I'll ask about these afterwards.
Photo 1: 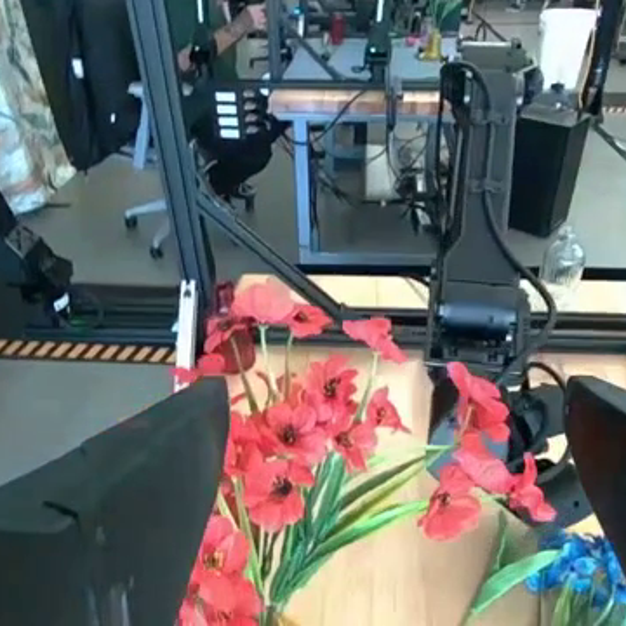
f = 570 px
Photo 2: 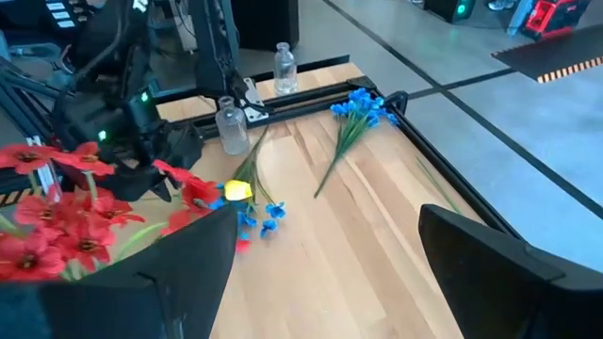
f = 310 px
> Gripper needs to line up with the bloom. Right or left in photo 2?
left
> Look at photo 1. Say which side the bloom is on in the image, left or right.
right
